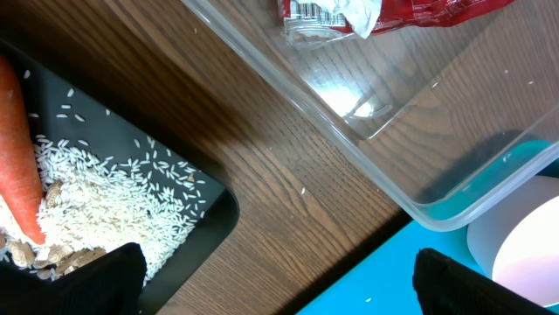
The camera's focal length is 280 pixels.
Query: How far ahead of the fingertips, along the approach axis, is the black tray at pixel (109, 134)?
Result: about 11 centimetres
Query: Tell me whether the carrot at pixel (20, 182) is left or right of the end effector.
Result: left
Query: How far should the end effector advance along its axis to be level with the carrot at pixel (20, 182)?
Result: about 8 centimetres
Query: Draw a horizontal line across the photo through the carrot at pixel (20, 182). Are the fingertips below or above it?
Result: below
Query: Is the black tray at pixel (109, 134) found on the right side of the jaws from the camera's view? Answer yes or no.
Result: no
